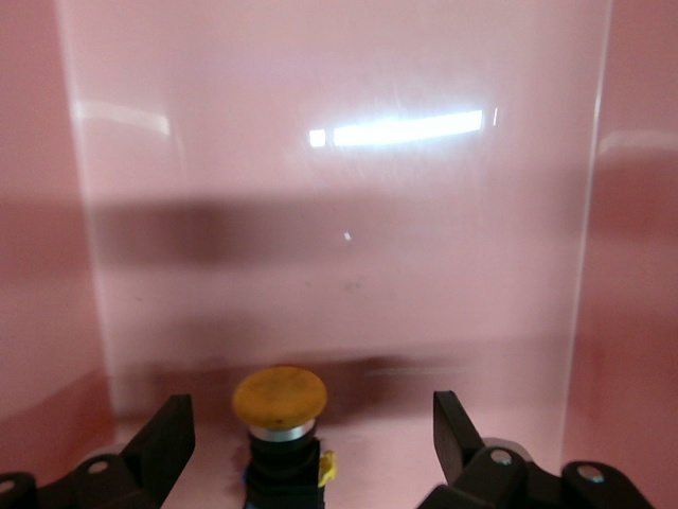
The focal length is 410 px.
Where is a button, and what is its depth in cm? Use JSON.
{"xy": [281, 425], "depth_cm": 16.1}
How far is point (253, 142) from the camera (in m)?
0.17
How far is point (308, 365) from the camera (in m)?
0.19
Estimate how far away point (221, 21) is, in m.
0.16
